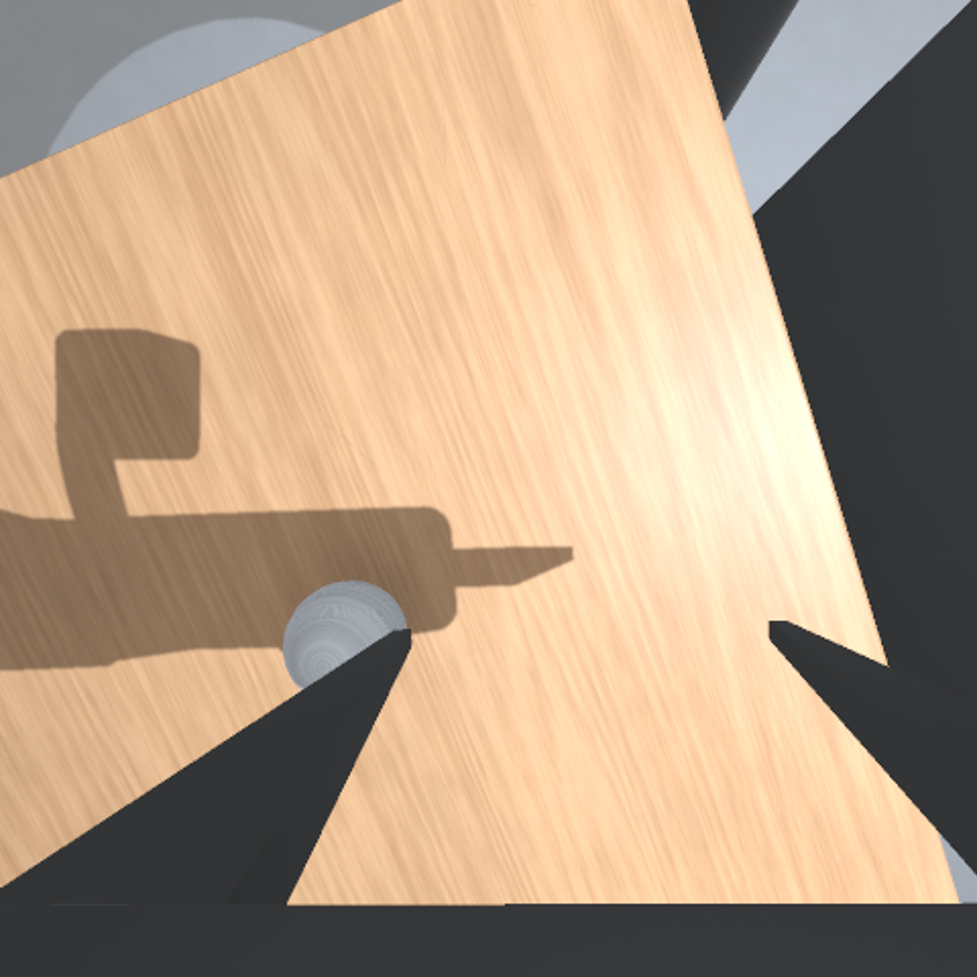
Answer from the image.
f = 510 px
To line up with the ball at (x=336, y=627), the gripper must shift left.
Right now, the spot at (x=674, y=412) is 5 inches from the gripper tips.
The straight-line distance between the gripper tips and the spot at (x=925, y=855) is 9 inches.
